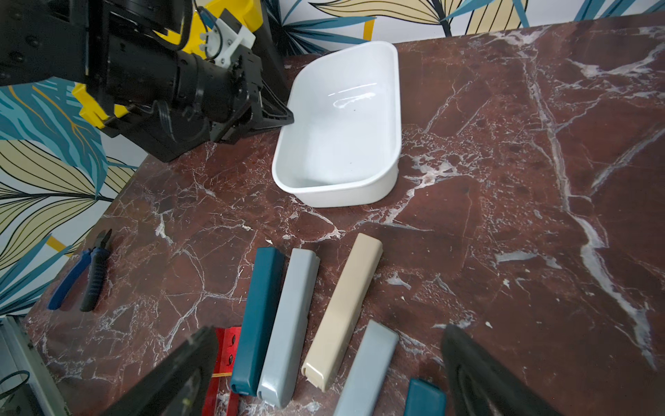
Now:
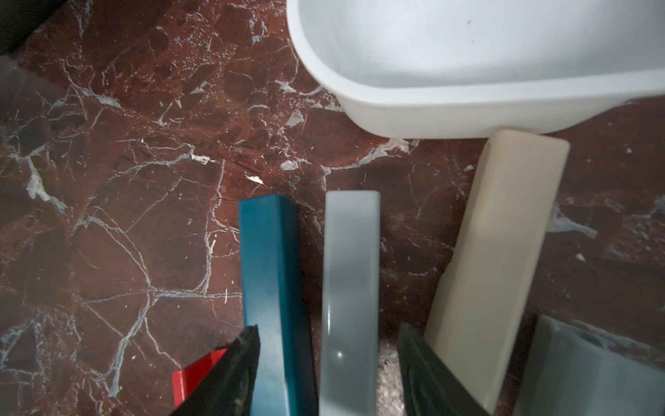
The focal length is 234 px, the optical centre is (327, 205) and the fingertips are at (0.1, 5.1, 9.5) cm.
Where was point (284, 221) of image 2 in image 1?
[274, 261]
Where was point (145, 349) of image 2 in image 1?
[191, 325]
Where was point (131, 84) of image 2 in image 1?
[223, 186]
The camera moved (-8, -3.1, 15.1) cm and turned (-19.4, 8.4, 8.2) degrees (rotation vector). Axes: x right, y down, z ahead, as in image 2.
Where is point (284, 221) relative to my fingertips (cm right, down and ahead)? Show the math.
Match in image 1: (274, 261)
Lens distortion: small
Without the rotation = (274, 261) rotated by (19.4, -8.4, -8.2) degrees = (241, 191)
Shift in x = 241 - 284 = -43 px
Pixels from centre = 241 - 327 = -86 px
Depth = (focal length * move right - pixels from centre * move ahead) / shift = (234 * (-8) - (-86) * 15.1) / (-43) = (-1872 - (-1298.6)) / (-43) = -573.4 / (-43) = 13.3 cm
Right of the camera = (x - centre x) * depth / focal length = (284 - 327) * 13.3 / 234 = -2.4 cm
Down from the camera = (y - centre y) * depth / focal length = (221 - 205) * 13.3 / 234 = 0.9 cm
From the fingertips = (right, down, depth) - fingertips = (-2.4, 0.9, 13.3) - (0.1, 5.1, 9.5) = (-2.5, -4.2, 3.8) cm
Between the fingers? no
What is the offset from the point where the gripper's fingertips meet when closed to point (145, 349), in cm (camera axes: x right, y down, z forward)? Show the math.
Match in image 1: (191, 325)
Lens distortion: small
Without the rotation = (191, 325) rotated by (19.4, -8.4, -8.2) degrees = (174, 262)
Shift in y = 262 - 349 = -87 px
Pixels from centre = 262 - 205 = 57 px
Depth = (focal length * move down - pixels from centre * move ahead) / shift = (234 * (-3.1) - 57 * 15.1) / (-87) = (-725.4 - 860.7) / (-87) = -1586.1 / (-87) = 18.2 cm
Right of the camera ≈ -14.1 cm
Down from the camera ≈ 10.4 cm
From the fingertips = (right, down, depth) - fingertips = (-14.1, 10.4, 18.2) - (0.1, 5.1, 9.5) = (-14.2, 5.3, 8.7) cm
Between the fingers? no
